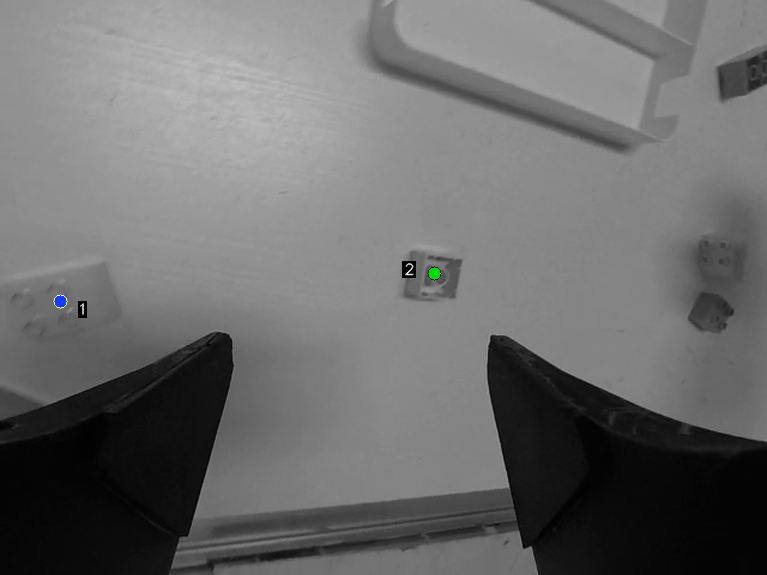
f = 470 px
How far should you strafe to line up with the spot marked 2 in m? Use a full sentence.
The off-center distance of the spot marked 2 from the gripper centerline is 0.05 m to the right.
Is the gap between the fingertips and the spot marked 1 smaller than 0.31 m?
yes
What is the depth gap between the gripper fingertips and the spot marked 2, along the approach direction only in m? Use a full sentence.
Projected onto the approach axis, the distance from the fingertips to the spot marked 2 comes to 0.14 m.
